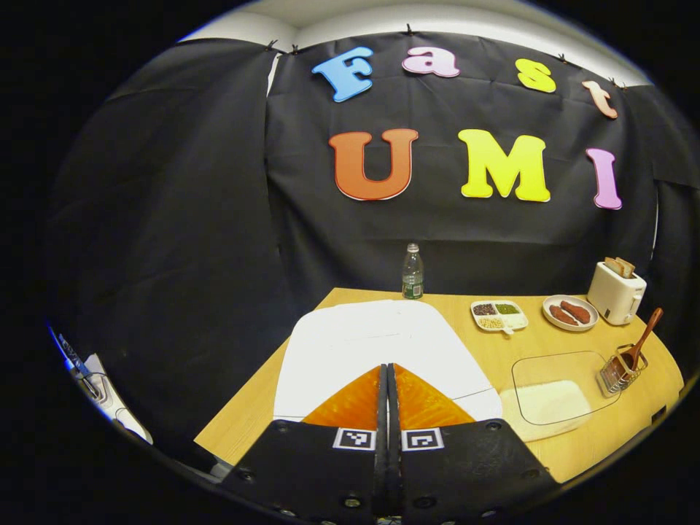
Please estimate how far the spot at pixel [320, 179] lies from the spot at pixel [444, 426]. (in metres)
0.86 m.
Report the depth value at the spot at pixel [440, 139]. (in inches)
26 in.
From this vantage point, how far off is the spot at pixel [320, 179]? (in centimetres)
80 cm.
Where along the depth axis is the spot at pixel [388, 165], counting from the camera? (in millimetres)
741 mm.
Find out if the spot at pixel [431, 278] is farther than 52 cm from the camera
Yes.
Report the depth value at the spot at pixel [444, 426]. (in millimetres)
64 mm.
